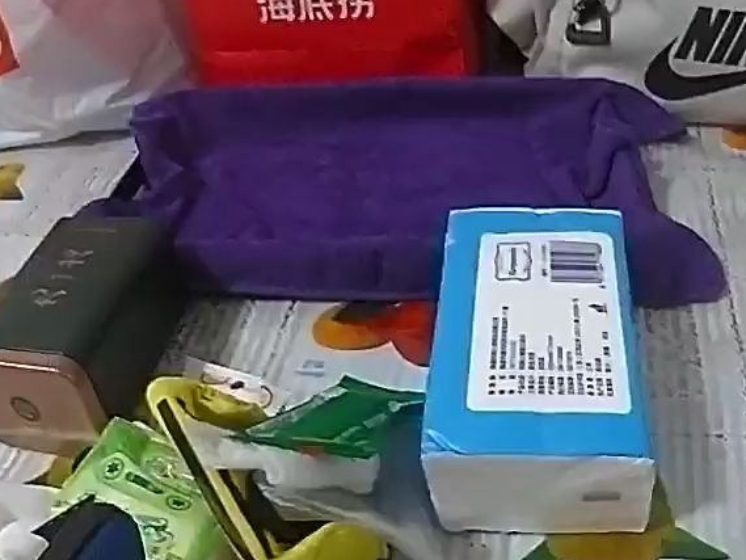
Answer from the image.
Depth to the blue tissue pack at (x=532, y=438), please. Tell me briefly.
I'd say 12in.
Set the gripper width for the blue tissue pack at (x=532, y=438): how wide is it? Tell me briefly.
Somewhere near 3in.
